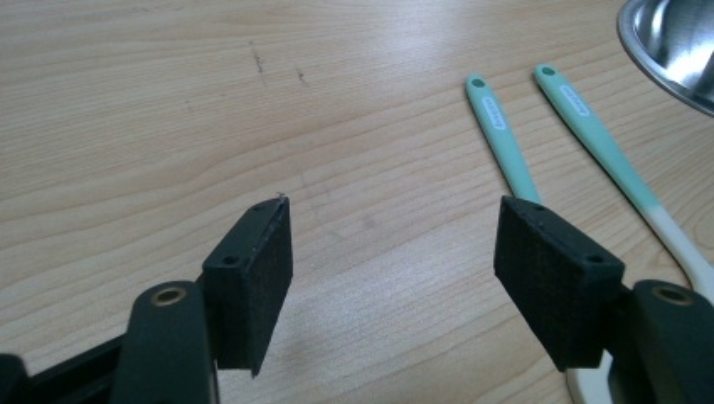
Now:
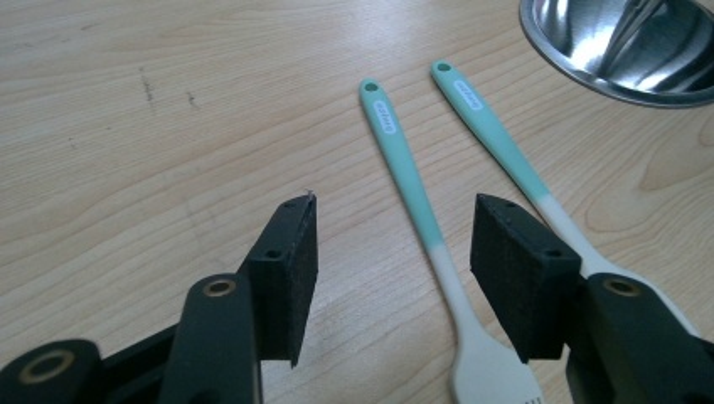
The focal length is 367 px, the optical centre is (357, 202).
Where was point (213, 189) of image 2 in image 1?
[326, 164]
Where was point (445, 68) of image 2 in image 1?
[549, 72]
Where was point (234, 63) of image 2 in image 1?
[341, 45]
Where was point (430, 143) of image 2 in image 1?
[535, 143]
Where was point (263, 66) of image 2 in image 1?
[369, 52]
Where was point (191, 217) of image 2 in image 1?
[306, 189]
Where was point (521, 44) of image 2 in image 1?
[619, 57]
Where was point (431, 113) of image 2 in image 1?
[536, 114]
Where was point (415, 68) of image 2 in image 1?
[517, 69]
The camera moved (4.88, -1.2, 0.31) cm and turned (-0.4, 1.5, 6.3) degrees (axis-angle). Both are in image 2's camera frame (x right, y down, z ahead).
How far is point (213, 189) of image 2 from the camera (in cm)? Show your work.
In image 1: (326, 164)
Lens distortion: small
Without the rotation = (326, 164) rotated by (0.4, -1.5, -6.3) degrees = (312, 165)
Shift in x = 312 - 213 = 99 px
Pixels from centre = 312 - 357 = -45 px
Depth = (focal length * move right - pixels from centre * move ahead) / shift = (367 * 4.88 - (-45) * 0.31) / 99 = (1790.96 - (-13.95)) / 99 = 1804.91 / 99 = 18.2 cm
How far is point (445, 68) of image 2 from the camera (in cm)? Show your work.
In image 1: (549, 72)
Lens distortion: small
Without the rotation = (549, 72) rotated by (0.4, -1.5, -6.3) degrees = (522, 51)
Shift in x = 522 - 445 = 77 px
Pixels from centre = 522 - 357 = 165 px
Depth = (focal length * move right - pixels from centre * move ahead) / shift = (367 * 4.88 - 165 * 0.31) / 77 = (1790.96 - 51.15) / 77 = 1739.81 / 77 = 22.6 cm
